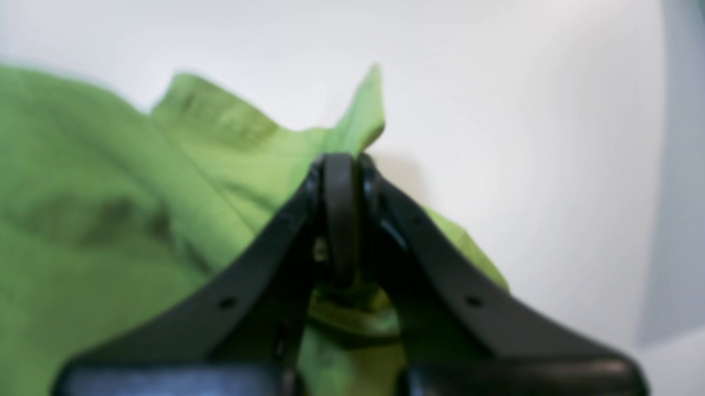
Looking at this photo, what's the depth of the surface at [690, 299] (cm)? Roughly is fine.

16

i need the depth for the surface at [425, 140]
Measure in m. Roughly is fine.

0.17

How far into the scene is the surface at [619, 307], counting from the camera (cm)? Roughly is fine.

15

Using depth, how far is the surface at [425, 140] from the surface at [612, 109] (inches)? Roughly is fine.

5

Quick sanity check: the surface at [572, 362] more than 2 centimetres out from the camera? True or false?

True

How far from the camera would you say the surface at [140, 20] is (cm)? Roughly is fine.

17

